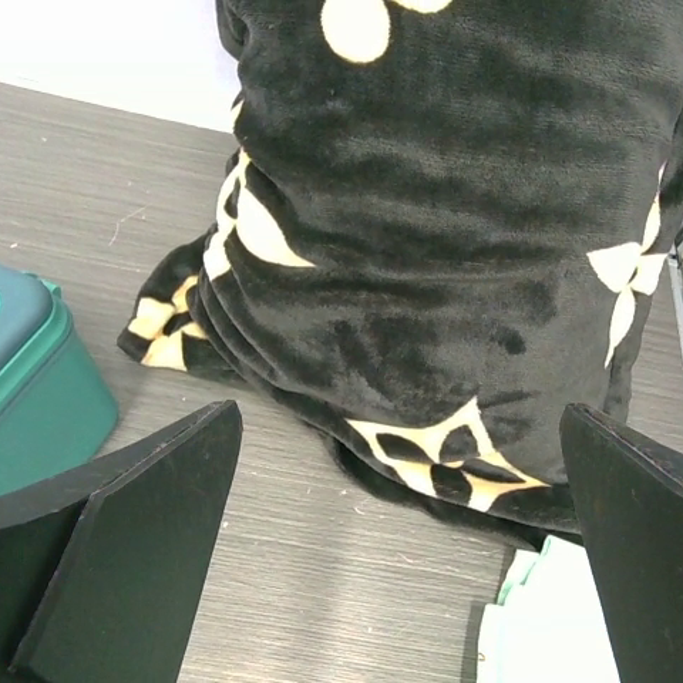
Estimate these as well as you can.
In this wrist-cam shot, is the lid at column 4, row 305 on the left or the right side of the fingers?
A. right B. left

B

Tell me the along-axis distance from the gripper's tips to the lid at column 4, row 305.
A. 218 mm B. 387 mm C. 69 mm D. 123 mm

D

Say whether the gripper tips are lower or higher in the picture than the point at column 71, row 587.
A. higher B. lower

A

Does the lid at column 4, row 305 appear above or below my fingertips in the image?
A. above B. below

A

